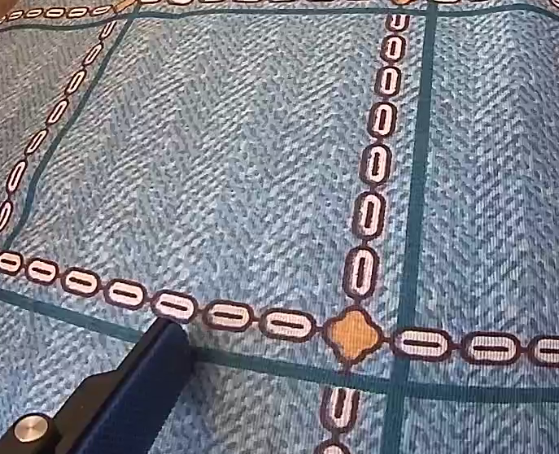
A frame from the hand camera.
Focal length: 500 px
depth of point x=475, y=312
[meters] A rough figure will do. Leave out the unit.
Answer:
0.11
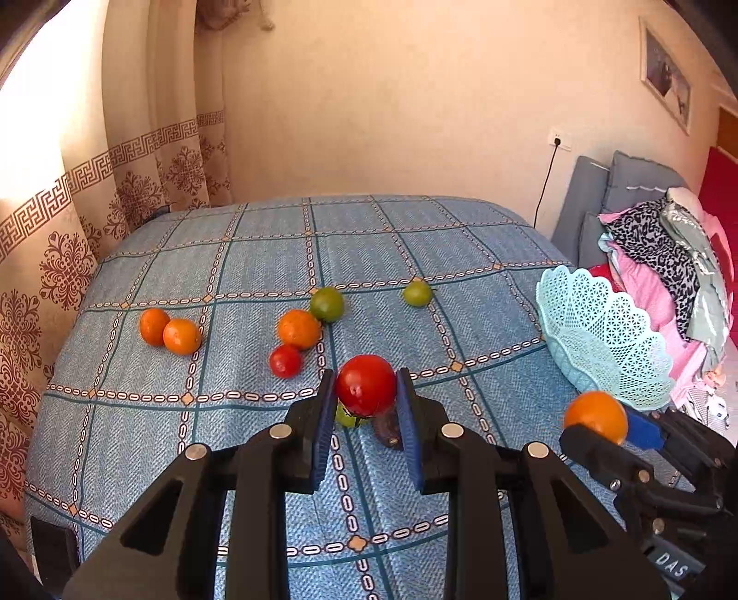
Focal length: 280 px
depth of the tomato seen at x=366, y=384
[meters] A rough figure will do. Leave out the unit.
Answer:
0.11
